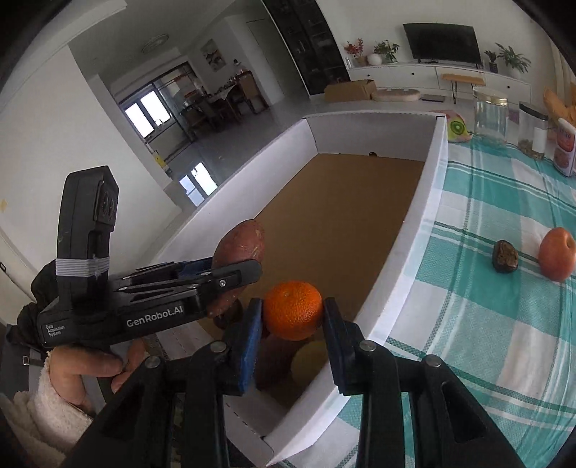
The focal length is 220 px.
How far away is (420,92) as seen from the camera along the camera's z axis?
169.5cm

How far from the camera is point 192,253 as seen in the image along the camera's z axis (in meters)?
0.336

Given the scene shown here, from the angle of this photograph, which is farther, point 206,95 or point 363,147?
point 206,95

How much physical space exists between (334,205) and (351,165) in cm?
12.1

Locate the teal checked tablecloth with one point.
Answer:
(485,324)

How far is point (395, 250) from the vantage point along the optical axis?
0.492 feet

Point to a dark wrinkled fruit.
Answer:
(505, 256)

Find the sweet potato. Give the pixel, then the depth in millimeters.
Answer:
(239,245), 177 millimeters

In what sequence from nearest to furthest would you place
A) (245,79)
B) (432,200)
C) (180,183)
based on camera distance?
(432,200) < (180,183) < (245,79)

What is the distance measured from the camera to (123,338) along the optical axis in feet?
0.269

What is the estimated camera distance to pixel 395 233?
0.887ft

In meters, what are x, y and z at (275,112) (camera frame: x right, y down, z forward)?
(-0.248, -2.175, 3.104)

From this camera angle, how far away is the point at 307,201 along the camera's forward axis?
0.384 m

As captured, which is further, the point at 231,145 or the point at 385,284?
the point at 231,145

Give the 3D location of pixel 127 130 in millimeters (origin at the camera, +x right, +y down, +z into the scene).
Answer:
(-2225, -1582, 2074)

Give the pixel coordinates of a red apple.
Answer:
[556, 257]

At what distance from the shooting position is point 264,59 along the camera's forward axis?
3.072 meters

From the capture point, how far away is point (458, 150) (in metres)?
0.325

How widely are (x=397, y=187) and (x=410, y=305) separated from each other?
0.200m

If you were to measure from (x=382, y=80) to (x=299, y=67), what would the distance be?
4.235 feet

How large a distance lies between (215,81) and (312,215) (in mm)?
5190
